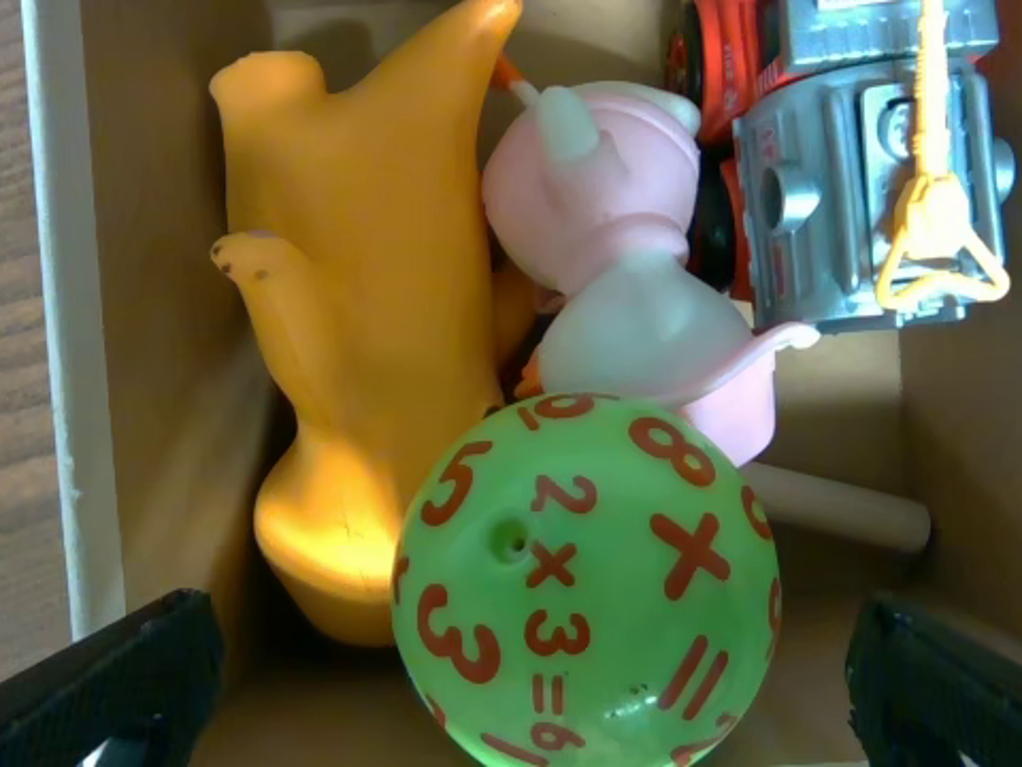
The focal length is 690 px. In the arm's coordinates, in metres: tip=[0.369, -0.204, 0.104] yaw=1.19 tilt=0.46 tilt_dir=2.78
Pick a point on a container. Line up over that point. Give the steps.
Container: pixel (1012, 416)
Going straight down, the gripper lands at: (515, 624)
Offset right in the image: about 0.116 m
Offset up in the image: about 0.027 m
Image right, in the arm's axes = (cos(yaw), sin(yaw)) = (cos(1.19), sin(1.19)) = (0.372, 0.928)
Image up, in the arm's axes = (-sin(yaw), cos(yaw)) = (-0.928, 0.372)
Move = offset right * image right + offset up * image up = 0.116 * (0.372, 0.928) + 0.027 * (-0.928, 0.372) = (0.018, 0.118) m
New position = tip + move = (0.369, -0.204) + (0.018, 0.118) = (0.387, -0.086) m
Distance to move = sqrt(0.018^2 + 0.118^2) = 0.119 m
Lined up to begin with (within 0.02 m)? 0.119 >= 0.02, so no
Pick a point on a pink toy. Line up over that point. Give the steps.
Pink toy: pixel (590, 171)
Going straight down, the gripper lands at: (515, 624)
Offset right in the image: about 0.015 m
Offset up in the image: about 0.080 m
Image right, in the arm's axes = (cos(yaw), sin(yaw)) = (cos(1.19), sin(1.19)) = (0.372, 0.928)
Image up, in the arm's axes = (-sin(yaw), cos(yaw)) = (-0.928, 0.372)
Move = offset right * image right + offset up * image up = 0.015 * (0.372, 0.928) + 0.080 * (-0.928, 0.372) = (-0.069, 0.044) m
New position = tip + move = (0.369, -0.204) + (-0.069, 0.044) = (0.300, -0.160) m
Distance to move = sqrt((-0.069)^2 + 0.044^2) = 0.082 m
Lined up to begin with (within 0.02 m)? 0.082 >= 0.02, so no
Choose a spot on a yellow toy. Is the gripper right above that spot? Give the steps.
Yellow toy: pixel (354, 252)
Going straight down, the gripper lands at: (515, 624)
Offset right in the image: about -0.036 m
Offset up in the image: about 0.062 m
Image right, in the arm's axes = (cos(yaw), sin(yaw)) = (cos(1.19), sin(1.19)) = (0.372, 0.928)
Image up, in the arm's axes = (-sin(yaw), cos(yaw)) = (-0.928, 0.372)
Move = offset right * image right + offset up * image up = -0.036 * (0.372, 0.928) + 0.062 * (-0.928, 0.372) = (-0.071, -0.010) m
New position = tip + move = (0.369, -0.204) + (-0.071, -0.010) = (0.298, -0.214) m
Distance to move = sqrt((-0.071)^2 + (-0.010)^2) = 0.072 m
Lined up (within 0.02 m)? 0.072 >= 0.02, so no
